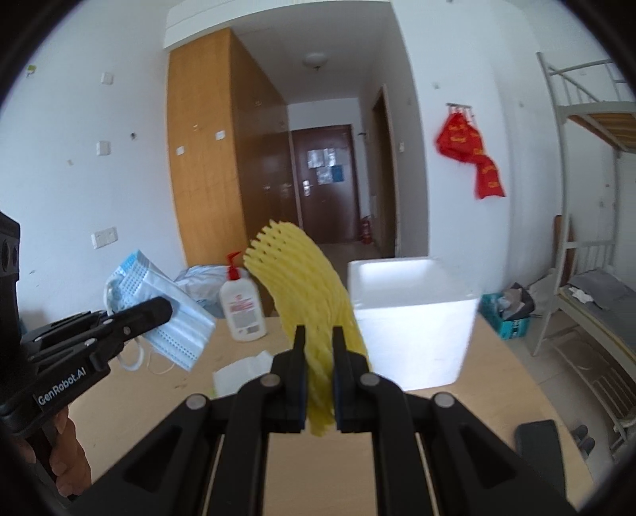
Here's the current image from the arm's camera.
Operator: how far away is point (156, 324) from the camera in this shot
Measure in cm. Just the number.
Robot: 13.5
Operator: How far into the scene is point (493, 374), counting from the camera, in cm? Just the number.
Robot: 31.2
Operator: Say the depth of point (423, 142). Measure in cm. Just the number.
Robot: 131.0
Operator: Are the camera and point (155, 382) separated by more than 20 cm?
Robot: yes
